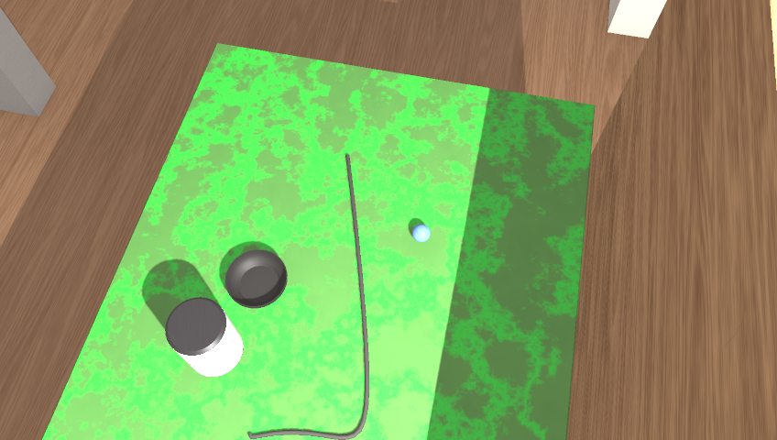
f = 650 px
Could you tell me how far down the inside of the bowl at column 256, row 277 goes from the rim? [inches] 0.9
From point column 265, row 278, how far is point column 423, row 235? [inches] 9.3
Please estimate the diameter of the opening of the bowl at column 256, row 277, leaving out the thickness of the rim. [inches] 3.3
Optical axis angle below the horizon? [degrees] 62
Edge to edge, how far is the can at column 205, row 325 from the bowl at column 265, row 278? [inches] 1.1
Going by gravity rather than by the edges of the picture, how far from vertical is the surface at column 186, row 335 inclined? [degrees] 90
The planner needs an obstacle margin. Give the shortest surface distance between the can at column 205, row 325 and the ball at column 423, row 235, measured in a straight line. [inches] 11.0
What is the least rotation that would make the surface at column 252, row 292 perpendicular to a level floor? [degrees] 90
